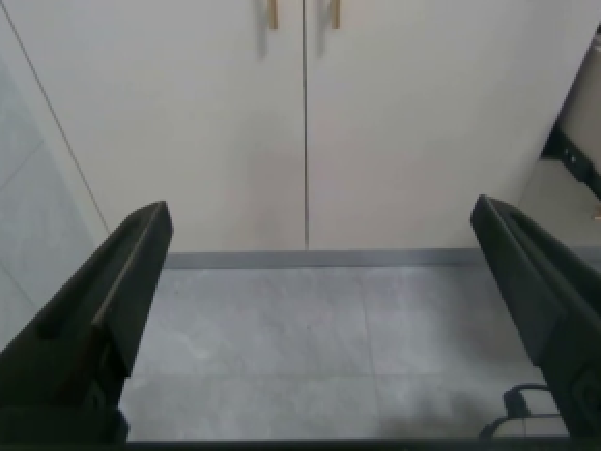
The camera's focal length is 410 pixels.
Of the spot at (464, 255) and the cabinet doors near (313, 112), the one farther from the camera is the spot at (464, 255).
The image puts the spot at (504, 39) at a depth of 58.1 cm.
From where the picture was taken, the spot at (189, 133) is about 68.3 cm away.
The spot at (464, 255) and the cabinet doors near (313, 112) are 56.6 cm apart.
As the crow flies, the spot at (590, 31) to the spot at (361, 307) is 64.5 cm.
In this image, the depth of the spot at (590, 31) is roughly 57.3 cm.
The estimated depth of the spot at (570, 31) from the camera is 57.4 cm.
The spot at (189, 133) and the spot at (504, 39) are 50.0 cm apart.
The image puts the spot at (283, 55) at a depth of 59.2 cm.
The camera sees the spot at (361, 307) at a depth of 93.4 cm.
